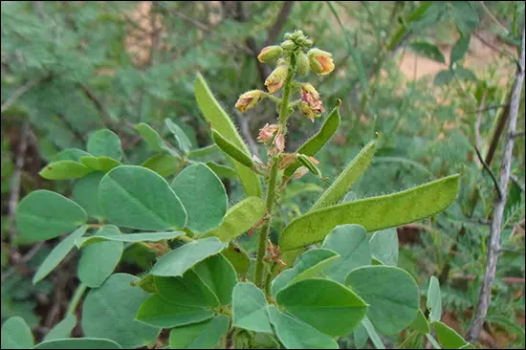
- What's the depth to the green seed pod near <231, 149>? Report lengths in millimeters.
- about 213mm
